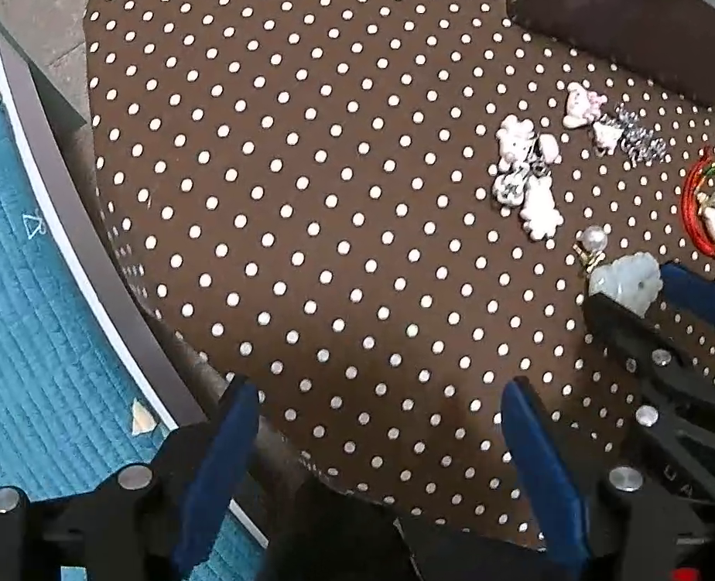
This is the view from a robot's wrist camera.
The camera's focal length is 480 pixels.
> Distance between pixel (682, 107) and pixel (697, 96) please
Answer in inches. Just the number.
0.5
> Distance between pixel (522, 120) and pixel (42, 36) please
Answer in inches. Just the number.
40.3
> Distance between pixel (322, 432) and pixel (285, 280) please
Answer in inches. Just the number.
2.1
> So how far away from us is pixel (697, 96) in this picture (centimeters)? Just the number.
19.0
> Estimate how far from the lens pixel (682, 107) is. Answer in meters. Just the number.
0.196
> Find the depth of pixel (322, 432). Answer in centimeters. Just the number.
15.8
